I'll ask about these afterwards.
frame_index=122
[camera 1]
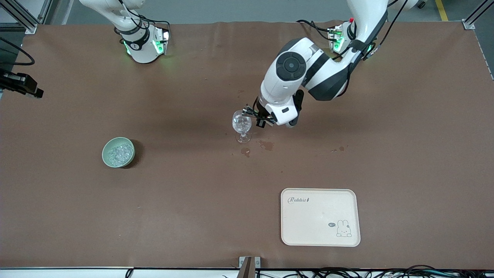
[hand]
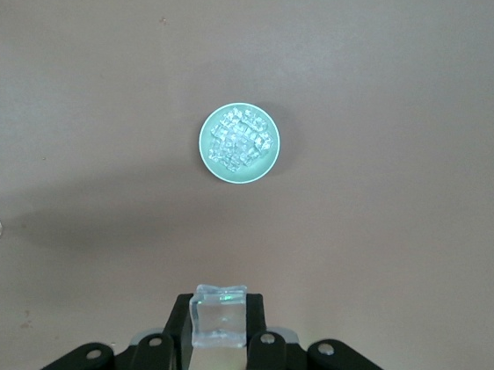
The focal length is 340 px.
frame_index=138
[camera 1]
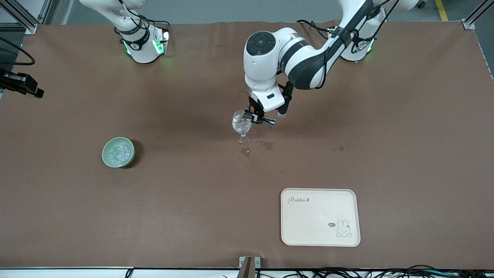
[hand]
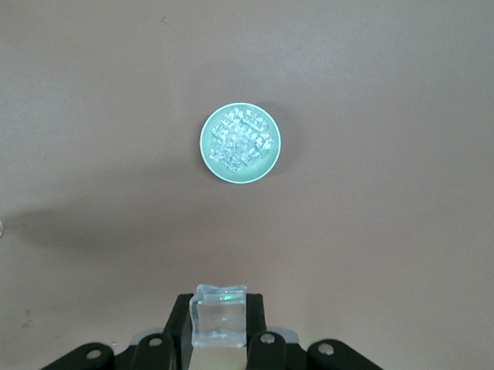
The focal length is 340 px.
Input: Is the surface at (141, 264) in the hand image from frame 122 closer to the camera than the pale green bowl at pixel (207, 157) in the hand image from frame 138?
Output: no
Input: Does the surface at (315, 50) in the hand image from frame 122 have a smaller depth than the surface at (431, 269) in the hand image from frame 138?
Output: yes
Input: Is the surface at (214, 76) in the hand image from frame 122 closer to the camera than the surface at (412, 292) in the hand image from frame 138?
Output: yes
